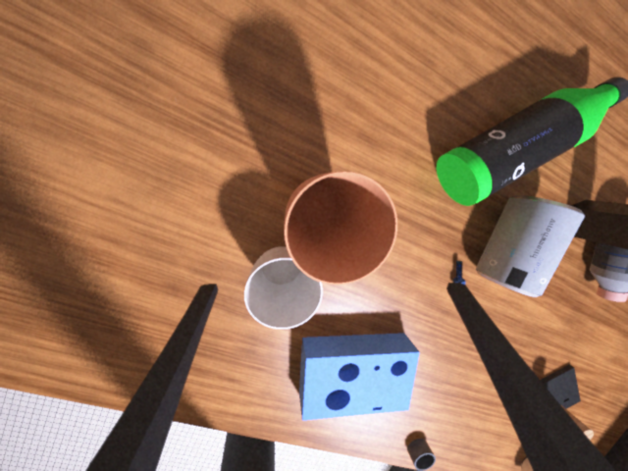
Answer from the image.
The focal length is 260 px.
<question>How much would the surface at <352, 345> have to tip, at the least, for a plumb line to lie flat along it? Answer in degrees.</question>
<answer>0</answer>
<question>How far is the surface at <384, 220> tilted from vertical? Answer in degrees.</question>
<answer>2</answer>
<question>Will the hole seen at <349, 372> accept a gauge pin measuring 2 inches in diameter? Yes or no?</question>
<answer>no</answer>
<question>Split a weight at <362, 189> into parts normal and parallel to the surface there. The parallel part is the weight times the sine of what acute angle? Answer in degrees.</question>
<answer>85</answer>
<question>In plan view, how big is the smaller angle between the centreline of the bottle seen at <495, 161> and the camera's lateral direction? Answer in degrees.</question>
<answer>28</answer>
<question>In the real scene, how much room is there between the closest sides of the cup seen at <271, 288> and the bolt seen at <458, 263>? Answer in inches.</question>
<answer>8</answer>
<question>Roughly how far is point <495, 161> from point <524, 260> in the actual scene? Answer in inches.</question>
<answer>5</answer>
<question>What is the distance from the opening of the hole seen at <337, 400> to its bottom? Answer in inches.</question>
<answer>1</answer>
